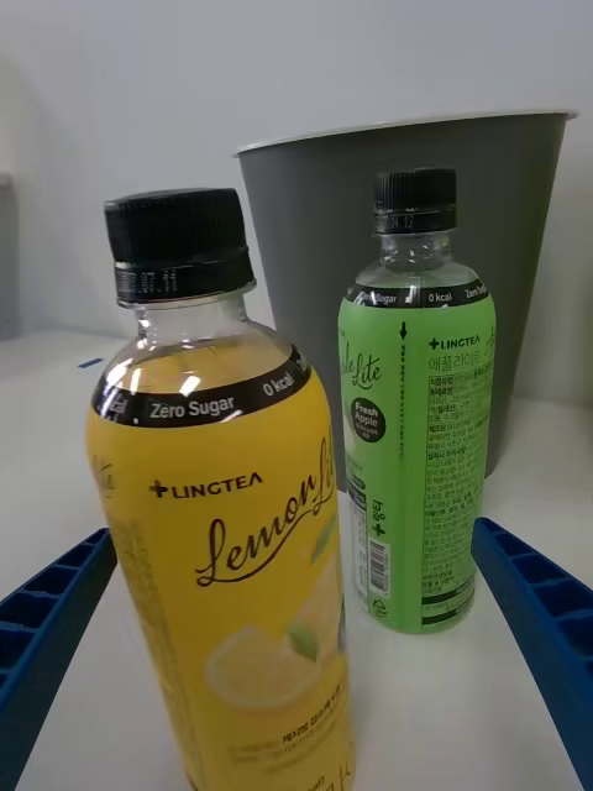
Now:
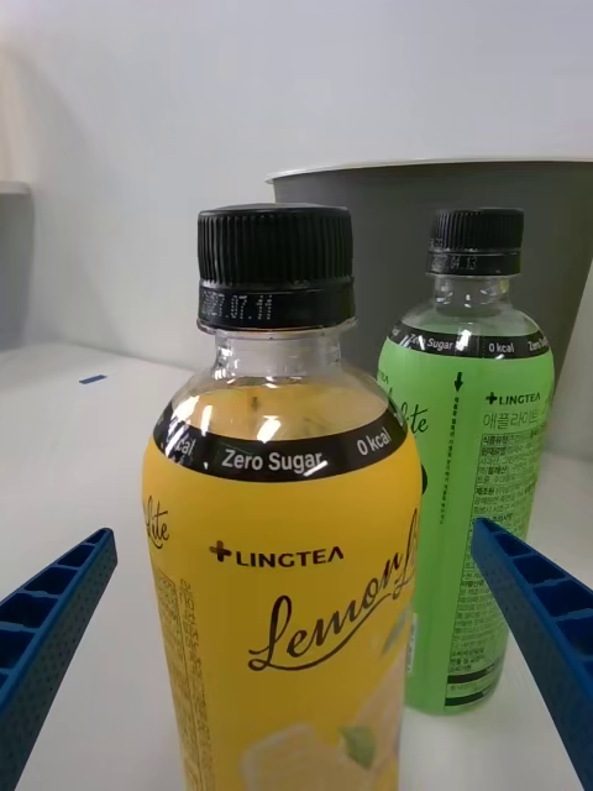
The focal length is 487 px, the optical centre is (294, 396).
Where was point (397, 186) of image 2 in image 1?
[350, 152]
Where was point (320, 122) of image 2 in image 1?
[288, 90]
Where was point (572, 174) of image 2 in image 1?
[515, 129]
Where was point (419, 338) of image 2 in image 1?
[371, 294]
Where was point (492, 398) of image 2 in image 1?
[434, 343]
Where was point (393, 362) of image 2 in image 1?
[348, 319]
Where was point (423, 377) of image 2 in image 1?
[373, 329]
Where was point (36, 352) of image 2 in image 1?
[33, 341]
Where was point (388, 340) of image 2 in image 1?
[344, 299]
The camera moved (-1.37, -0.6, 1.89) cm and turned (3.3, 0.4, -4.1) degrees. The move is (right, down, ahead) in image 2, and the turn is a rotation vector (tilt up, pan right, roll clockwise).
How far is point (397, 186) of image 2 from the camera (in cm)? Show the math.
Same point in image 1: (350, 152)
Lens distortion: small
Without the rotation = (350, 152) rotated by (-3.3, -0.4, 4.1) degrees = (361, 191)
Disparity in x = 361 - 397 = -36 px
Pixels from centre = 361 - 294 = 67 px
Depth = (focal length · move right - pixels from centre · move ahead) / disparity = (487 · (-1.37) - 67 · 1.89) / (-36) = (-667.19 - 126.63) / (-36) = -793.82 / (-36) = 22.1 cm
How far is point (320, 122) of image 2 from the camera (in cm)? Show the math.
Same point in image 1: (288, 90)
Lens distortion: small
Without the rotation = (288, 90) rotated by (-3.3, -0.4, 4.1) degrees = (305, 128)
Disparity in x = 305 - 320 = -15 px
Pixels from centre = 305 - 294 = 11 px
Depth = (focal length · move right - pixels from centre · move ahead) / disparity = (487 · (-1.37) - 11 · 1.89) / (-15) = (-667.19 - 20.79) / (-15) = -687.98 / (-15) = 45.9 cm
